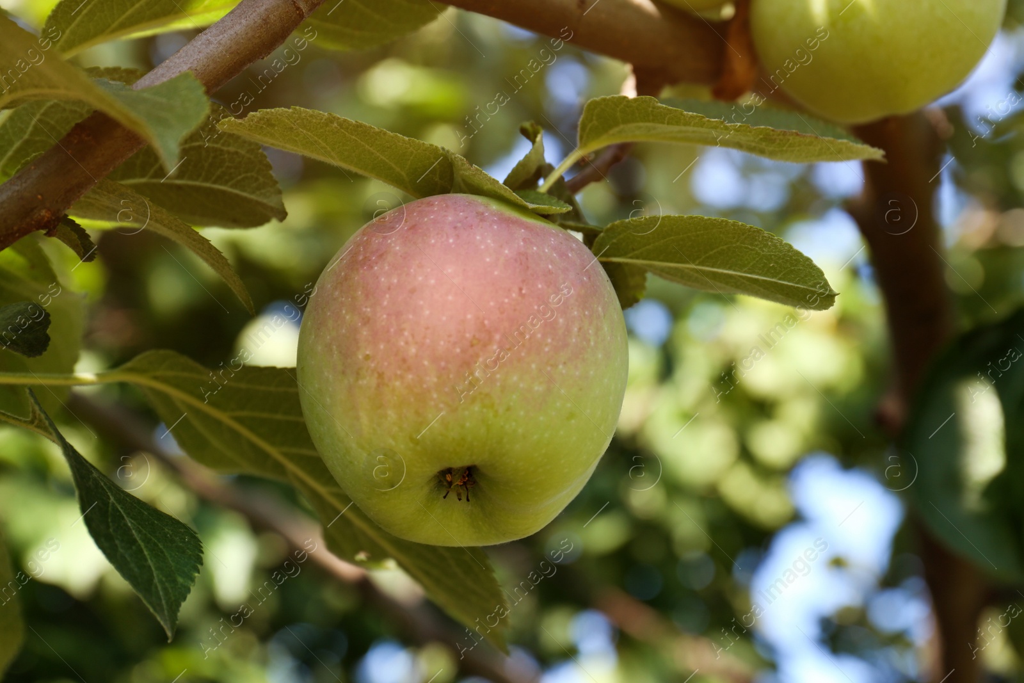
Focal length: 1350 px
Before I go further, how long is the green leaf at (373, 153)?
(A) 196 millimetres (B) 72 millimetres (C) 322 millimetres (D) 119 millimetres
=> B
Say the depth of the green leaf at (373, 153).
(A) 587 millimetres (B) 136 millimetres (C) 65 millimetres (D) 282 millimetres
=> D
